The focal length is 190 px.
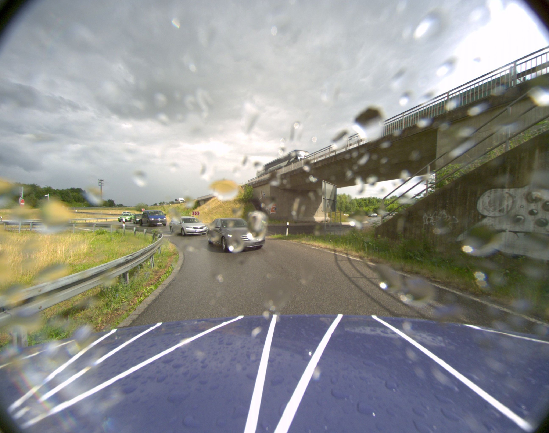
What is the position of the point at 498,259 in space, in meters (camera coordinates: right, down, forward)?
(5.53, 1.02, 4.78)

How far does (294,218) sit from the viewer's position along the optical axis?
30.4 metres

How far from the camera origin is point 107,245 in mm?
11601

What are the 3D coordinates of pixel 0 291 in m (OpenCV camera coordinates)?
(-6.64, 1.76, 4.66)

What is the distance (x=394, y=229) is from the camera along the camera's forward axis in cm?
775

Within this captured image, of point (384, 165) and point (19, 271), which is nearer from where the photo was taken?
point (19, 271)

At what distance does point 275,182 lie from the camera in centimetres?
2772

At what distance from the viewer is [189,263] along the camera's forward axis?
277 inches

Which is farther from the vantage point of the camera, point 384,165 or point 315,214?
point 315,214

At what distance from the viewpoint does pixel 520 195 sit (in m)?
4.43

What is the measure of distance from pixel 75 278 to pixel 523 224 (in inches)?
463

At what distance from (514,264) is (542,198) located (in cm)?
154

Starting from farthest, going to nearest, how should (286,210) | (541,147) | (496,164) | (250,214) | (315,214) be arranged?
(315,214) > (286,210) > (250,214) > (496,164) > (541,147)

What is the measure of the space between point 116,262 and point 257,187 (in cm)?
2679

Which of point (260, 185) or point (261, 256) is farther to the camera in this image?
point (260, 185)

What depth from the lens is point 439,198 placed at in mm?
6207

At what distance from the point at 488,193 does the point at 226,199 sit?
100 ft

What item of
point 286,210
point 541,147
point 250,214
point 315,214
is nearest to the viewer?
point 541,147

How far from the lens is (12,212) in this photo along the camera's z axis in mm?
51729

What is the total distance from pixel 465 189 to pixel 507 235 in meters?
1.51

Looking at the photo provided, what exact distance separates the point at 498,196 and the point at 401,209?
9.87 feet

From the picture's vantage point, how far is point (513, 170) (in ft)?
15.0

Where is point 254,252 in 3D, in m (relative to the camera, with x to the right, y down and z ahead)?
(-0.94, 1.53, 8.59)
